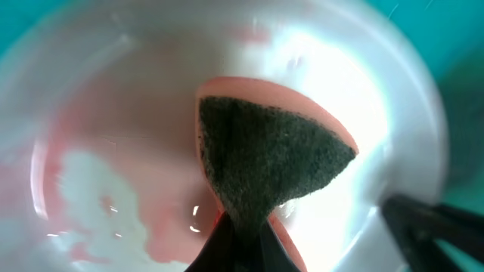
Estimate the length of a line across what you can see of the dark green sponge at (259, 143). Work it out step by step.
Real size ≈ 3.8 cm
Edges: (225, 97), (298, 196)
Size in pixels = √((298 − 225)² + (196 − 97)²) = 123 px
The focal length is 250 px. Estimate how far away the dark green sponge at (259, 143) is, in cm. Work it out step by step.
Distance = focal length × real size ÷ size in pixels = 250 × 3.8 ÷ 123 = 7.7 cm
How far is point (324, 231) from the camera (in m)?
0.132
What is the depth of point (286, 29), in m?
0.096
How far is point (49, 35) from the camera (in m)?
0.086
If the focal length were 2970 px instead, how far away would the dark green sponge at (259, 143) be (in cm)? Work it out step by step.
Distance = focal length × real size ÷ size in pixels = 2970 × 3.8 ÷ 123 = 91.8 cm
